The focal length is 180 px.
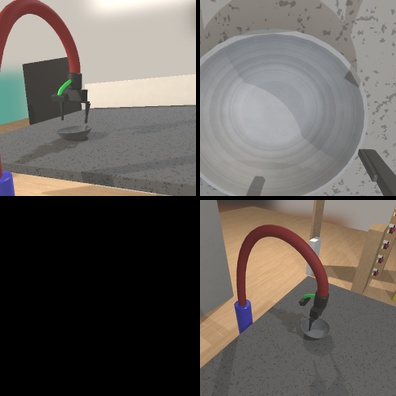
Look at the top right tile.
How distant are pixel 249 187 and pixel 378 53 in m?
0.168

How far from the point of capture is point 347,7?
15.4cm

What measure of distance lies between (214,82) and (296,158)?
0.343 feet

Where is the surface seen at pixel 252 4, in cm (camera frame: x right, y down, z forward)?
(-3.6, -7.4, 14.1)

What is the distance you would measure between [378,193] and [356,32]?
191 millimetres

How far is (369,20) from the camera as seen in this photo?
0.526 feet

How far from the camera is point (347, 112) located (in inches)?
6.18

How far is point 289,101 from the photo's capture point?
0.168 metres

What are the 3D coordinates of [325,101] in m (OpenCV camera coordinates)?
(0.024, 0.003, 0.166)

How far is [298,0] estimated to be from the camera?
0.477 ft

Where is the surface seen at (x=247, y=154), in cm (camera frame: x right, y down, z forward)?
(-4.9, 5.5, 17.1)

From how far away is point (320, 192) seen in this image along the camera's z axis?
0.215 m

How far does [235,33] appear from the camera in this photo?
145 mm

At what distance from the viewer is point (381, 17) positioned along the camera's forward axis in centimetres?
16.1

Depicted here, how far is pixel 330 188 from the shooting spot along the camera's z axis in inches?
8.46

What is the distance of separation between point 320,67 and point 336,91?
0.081ft
